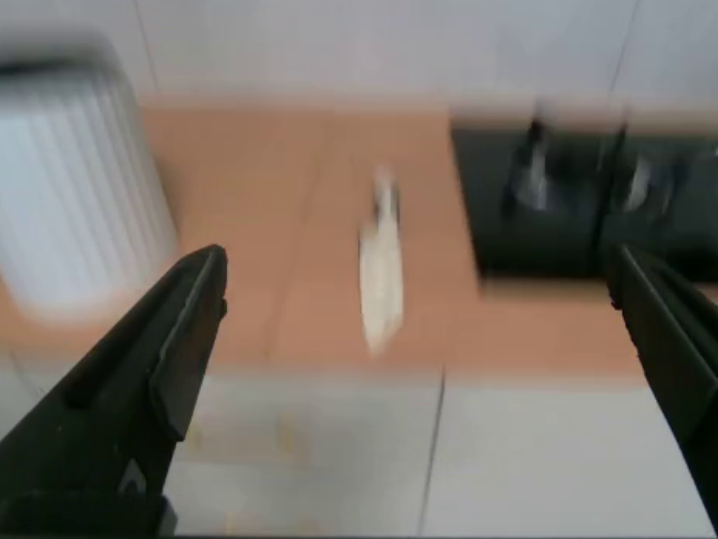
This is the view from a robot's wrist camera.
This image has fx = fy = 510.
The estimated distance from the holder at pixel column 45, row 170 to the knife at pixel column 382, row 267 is 29.3 centimetres.
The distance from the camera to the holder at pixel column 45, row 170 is 38.2 centimetres.
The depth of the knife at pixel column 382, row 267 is 50.6 centimetres.
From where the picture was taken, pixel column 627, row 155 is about 69.1 centimetres away.
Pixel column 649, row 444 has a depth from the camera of 49.6 centimetres.
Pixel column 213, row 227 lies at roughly 58.1 centimetres from the camera.
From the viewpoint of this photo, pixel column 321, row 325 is 46.8 centimetres away.
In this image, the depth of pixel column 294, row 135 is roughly 75.7 centimetres.
